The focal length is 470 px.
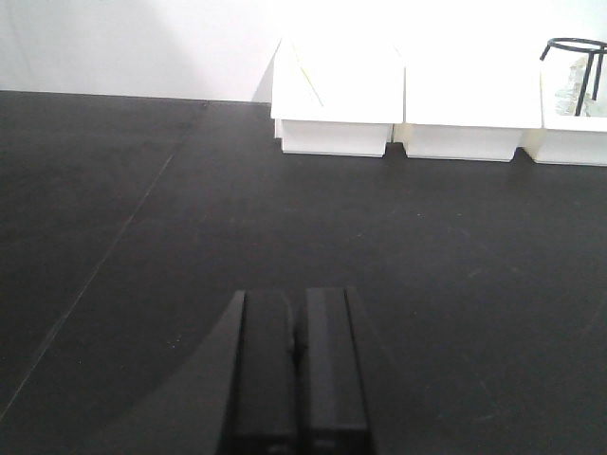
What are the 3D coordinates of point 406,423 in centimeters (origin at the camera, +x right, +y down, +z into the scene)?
(1.6, 3.2, 7.0)

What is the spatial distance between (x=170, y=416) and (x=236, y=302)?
0.129ft

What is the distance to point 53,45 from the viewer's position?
75.0 centimetres

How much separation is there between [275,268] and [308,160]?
0.220 metres

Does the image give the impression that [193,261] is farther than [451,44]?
No

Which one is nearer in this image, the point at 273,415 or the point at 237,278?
the point at 273,415

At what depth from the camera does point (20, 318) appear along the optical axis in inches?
13.11

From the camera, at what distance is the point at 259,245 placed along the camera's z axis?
1.375 ft

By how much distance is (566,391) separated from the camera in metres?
0.294

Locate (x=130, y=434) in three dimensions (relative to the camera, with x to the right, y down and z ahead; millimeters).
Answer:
(-22, 31, 64)

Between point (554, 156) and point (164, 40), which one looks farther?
point (164, 40)

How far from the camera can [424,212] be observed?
1.564ft

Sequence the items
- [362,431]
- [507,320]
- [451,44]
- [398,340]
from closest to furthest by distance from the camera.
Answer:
[362,431]
[398,340]
[507,320]
[451,44]

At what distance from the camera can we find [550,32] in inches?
27.91

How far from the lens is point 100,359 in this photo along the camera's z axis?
0.304m

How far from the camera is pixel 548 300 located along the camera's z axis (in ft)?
1.208

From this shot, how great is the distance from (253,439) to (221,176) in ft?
1.560

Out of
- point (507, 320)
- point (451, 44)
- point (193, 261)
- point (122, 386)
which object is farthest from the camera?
point (451, 44)

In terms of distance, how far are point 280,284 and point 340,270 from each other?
53 millimetres

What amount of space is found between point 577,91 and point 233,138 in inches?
17.94

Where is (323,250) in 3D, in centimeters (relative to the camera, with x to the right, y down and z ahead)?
(2.5, 3.9, 41.4)

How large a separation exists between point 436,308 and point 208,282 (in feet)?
0.584

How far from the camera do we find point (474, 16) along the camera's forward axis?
70.3cm
